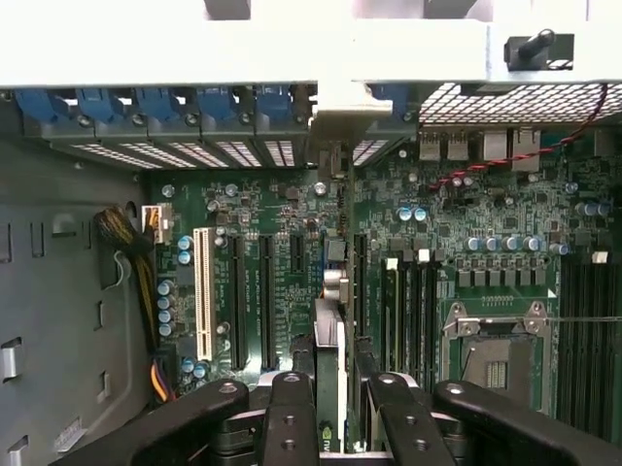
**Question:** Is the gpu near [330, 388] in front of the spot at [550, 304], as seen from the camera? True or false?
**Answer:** True

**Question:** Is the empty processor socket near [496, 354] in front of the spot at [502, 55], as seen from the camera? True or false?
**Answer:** False

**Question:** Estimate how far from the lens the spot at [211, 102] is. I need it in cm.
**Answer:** 13 centimetres, roughly.

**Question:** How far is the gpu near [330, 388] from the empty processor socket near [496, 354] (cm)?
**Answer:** approx 18 centimetres

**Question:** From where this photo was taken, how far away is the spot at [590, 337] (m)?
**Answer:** 0.26 metres from the camera.

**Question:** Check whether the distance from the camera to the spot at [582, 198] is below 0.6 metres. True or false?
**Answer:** True

